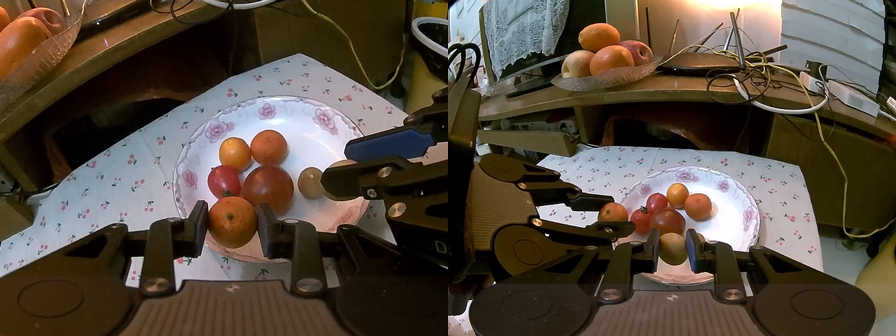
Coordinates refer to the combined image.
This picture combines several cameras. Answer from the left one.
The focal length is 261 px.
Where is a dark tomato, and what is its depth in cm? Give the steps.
Pixel: (268, 191)
Endpoints: (244, 180), (293, 195)
Size in the image = √((293 - 244)² + (195 - 180)²) = 51 px
Actual size ≈ 4.1 cm
Depth = focal length × actual size / size in the image = 261 × 4.1 / 51 = 21.0 cm
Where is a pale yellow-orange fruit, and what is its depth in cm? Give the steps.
Pixel: (234, 154)
Endpoints: (220, 146), (252, 161)
Size in the image = √((252 - 220)² + (161 - 146)²) = 35 px
Actual size ≈ 3.4 cm
Depth = focal length × actual size / size in the image = 261 × 3.4 / 35 = 25.4 cm
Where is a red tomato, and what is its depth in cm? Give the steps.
Pixel: (224, 181)
Endpoints: (208, 183), (240, 179)
Size in the image = √((240 - 208)² + (183 - 179)²) = 32 px
Actual size ≈ 2.8 cm
Depth = focal length × actual size / size in the image = 261 × 2.8 / 32 = 22.8 cm
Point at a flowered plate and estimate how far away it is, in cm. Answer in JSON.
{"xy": [304, 114], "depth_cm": 26.8}
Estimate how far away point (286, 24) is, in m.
0.359
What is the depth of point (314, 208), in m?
0.212
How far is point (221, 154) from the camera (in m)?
0.242
